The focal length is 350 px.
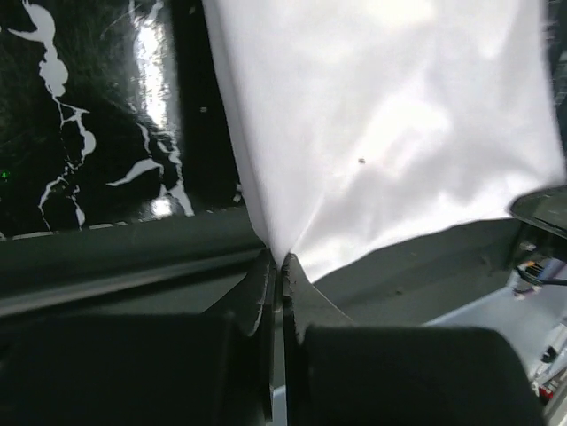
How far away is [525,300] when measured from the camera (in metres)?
0.512

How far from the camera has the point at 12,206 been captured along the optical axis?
0.133 metres

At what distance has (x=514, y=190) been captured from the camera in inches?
8.51

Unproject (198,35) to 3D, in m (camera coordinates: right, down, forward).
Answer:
(-0.036, -0.075, 0.142)

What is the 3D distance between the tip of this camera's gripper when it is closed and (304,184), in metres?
0.036

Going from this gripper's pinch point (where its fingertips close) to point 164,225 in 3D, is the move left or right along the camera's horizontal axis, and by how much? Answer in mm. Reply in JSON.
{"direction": "left", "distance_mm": 58}

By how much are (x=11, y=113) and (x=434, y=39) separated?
0.192 m

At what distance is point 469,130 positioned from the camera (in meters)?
0.203

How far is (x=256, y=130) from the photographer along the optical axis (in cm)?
14.5

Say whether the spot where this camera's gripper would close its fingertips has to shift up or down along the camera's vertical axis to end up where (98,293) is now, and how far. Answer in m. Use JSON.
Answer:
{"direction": "down", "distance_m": 0.019}

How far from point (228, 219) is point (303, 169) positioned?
0.181 ft

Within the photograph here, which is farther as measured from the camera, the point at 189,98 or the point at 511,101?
the point at 511,101

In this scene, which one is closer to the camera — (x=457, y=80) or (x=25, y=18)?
(x=25, y=18)

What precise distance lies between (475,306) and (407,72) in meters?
0.345

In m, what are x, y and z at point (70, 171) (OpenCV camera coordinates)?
(-0.087, -0.018, 0.139)

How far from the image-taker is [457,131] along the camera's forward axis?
0.657 feet

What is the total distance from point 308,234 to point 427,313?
26.2 centimetres

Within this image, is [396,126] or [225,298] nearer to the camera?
[225,298]

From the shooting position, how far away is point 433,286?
1.112ft

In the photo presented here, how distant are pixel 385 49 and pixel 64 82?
14.1cm

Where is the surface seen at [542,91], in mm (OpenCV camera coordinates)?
(159, -77, 211)

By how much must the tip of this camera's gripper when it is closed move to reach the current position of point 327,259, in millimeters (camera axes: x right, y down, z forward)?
(22, 1, 16)

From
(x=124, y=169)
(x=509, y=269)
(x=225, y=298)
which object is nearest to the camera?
(x=225, y=298)

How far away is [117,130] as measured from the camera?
0.463 ft

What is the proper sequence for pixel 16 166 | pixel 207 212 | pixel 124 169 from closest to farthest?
pixel 16 166 → pixel 124 169 → pixel 207 212

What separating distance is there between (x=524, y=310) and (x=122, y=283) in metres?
0.589

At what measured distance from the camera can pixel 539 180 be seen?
216 millimetres
